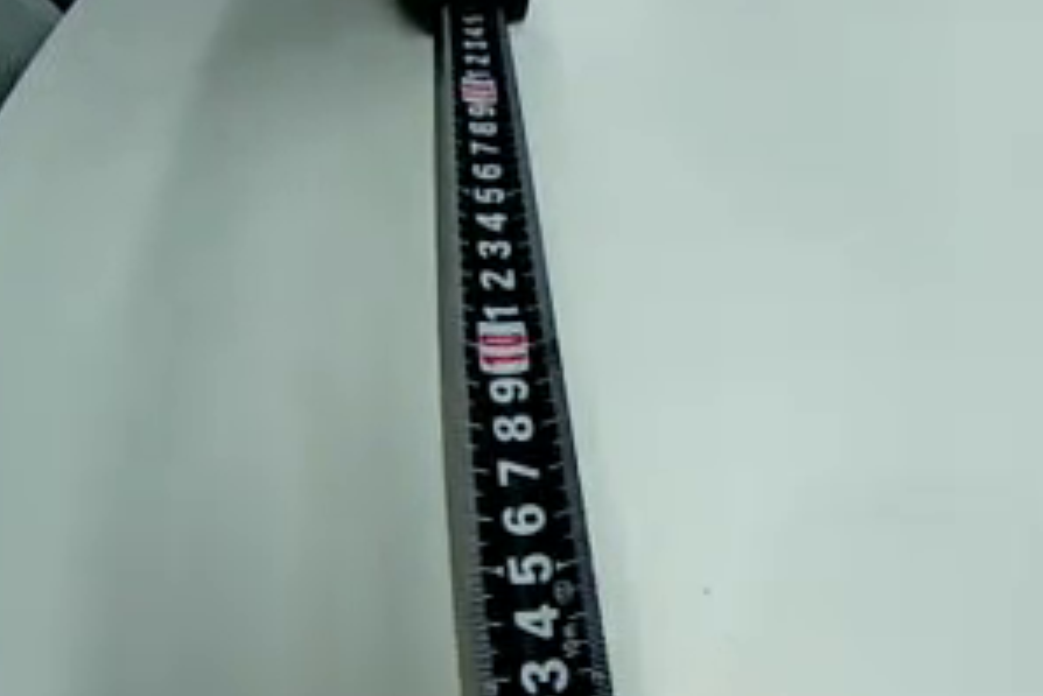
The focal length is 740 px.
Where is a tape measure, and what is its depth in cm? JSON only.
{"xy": [537, 666], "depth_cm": 12.5}
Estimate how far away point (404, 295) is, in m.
0.182
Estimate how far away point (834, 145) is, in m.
0.211
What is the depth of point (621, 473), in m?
0.159
